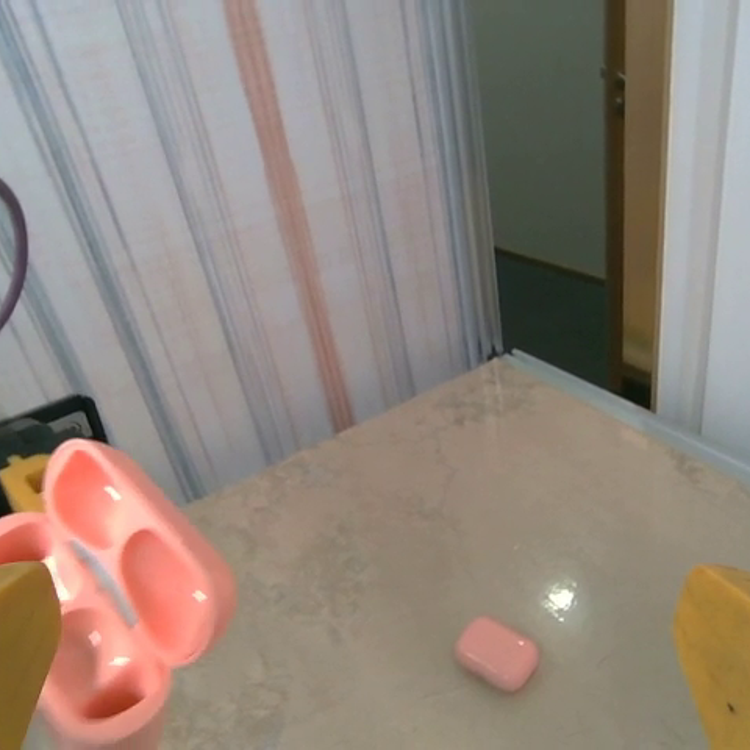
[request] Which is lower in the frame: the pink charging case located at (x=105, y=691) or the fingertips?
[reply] The pink charging case located at (x=105, y=691).
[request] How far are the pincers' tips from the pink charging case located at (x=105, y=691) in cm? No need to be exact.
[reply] 6 cm.
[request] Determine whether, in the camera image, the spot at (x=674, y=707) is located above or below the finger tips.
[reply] Below.
